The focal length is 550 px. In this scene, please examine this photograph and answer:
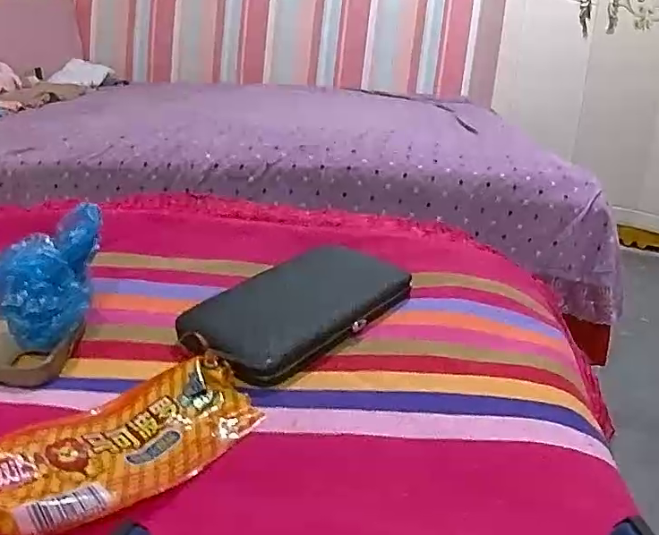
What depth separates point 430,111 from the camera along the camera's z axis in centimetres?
187.4

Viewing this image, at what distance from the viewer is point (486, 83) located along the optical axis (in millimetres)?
2390

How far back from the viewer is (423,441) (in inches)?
9.69

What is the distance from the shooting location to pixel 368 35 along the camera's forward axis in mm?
2752

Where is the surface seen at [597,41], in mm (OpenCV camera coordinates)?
(1125, -1037, 2071)

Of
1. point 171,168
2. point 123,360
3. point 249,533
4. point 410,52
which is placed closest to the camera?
point 249,533

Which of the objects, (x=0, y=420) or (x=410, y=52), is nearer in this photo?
(x=0, y=420)

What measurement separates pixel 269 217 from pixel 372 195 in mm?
551

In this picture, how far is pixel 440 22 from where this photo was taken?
2.687 meters

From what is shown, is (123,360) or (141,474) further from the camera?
(123,360)

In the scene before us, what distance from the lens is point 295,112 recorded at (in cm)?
150.3

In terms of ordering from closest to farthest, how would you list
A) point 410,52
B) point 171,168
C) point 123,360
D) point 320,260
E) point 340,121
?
1. point 123,360
2. point 320,260
3. point 171,168
4. point 340,121
5. point 410,52

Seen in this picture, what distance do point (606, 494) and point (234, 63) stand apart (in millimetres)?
2986

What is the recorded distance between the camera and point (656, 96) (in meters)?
2.113

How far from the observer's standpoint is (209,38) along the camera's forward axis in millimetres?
2816

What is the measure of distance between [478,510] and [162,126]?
1.227m

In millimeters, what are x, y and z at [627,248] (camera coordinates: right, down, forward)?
(1390, -134, 2340)

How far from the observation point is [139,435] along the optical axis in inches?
9.32

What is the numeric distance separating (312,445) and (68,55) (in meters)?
3.125

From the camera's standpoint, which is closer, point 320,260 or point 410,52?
point 320,260

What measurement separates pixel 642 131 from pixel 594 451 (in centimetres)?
242.7

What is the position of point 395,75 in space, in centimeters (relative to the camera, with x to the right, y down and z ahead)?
(33.0, -103.6, 281.9)

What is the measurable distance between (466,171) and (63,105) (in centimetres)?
158.6
